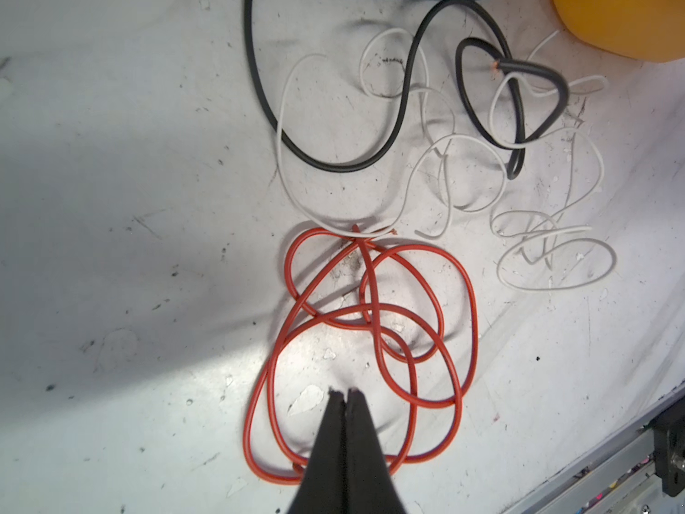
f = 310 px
Compute the x-y correction (tool frame, no approach) needed to point the gripper at the yellow bin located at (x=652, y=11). Tell me briefly.
Roughly 156mm right and 111mm up.
From where this photo was taken, how far away is the yellow bin? Tell me briefly.
157mm from the camera.
